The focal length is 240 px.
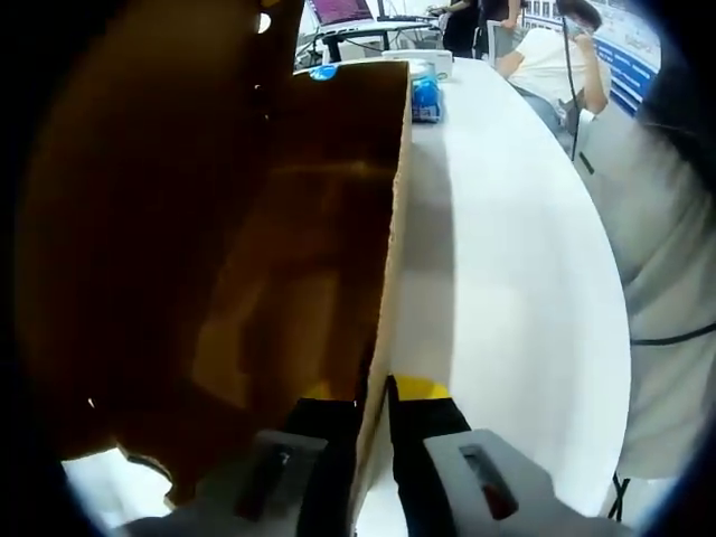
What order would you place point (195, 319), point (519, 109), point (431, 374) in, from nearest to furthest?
1. point (431, 374)
2. point (195, 319)
3. point (519, 109)

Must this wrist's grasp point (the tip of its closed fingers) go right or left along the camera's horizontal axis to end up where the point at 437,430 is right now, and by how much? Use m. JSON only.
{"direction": "right", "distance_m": 0.025}

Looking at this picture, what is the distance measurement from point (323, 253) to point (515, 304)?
5.18 inches

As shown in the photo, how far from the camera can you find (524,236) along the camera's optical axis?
14.9 centimetres

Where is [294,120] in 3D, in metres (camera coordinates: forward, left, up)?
(0.186, 0.075, 0.148)

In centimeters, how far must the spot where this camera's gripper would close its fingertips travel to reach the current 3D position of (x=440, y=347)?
4.3

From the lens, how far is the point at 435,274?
0.147m

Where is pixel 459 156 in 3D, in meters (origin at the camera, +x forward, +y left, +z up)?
(0.197, -0.084, 0.112)

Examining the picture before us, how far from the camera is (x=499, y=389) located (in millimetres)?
109

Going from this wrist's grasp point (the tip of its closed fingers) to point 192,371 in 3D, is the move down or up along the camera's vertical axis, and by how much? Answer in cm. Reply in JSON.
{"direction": "down", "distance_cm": 2.4}

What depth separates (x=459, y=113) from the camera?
237 mm

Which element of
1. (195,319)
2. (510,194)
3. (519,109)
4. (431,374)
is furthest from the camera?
(519,109)

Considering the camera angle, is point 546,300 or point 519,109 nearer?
point 546,300

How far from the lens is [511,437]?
0.306 ft

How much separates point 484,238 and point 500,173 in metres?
0.082

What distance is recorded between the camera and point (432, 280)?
0.478 ft

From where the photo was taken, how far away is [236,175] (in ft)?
0.563

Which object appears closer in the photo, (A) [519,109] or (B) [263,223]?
(B) [263,223]

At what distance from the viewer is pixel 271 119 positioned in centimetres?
18.4

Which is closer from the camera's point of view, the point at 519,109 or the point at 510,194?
the point at 510,194

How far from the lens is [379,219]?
0.547 ft

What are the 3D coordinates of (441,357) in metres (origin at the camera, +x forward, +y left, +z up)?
(0.124, -0.040, -0.048)

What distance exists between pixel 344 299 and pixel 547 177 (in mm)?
225

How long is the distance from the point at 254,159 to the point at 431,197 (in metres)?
0.166

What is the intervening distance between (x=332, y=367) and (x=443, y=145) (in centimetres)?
22.0

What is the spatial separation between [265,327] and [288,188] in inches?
4.83

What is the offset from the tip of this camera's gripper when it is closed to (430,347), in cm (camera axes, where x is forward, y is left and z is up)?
(0.3, -3.6, 0.8)
